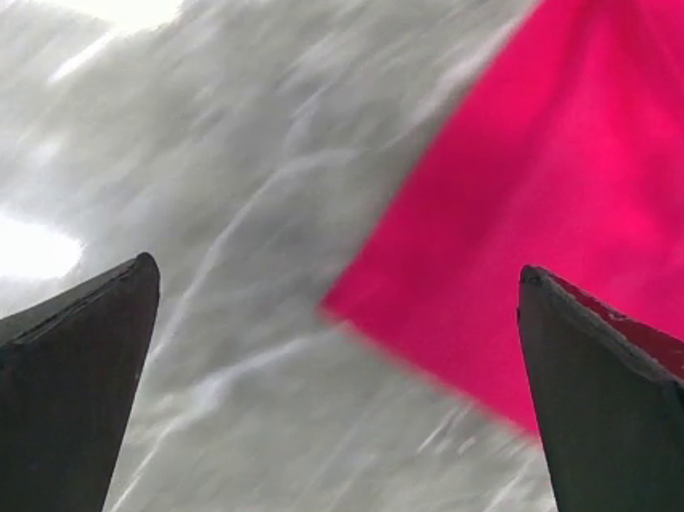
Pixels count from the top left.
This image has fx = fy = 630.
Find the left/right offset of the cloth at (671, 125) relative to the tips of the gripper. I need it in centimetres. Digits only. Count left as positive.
-13.4
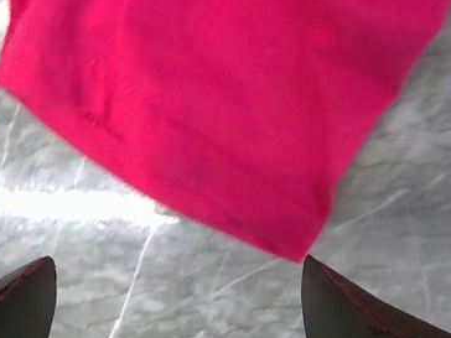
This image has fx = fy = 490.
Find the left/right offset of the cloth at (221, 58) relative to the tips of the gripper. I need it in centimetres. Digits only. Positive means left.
-1.5
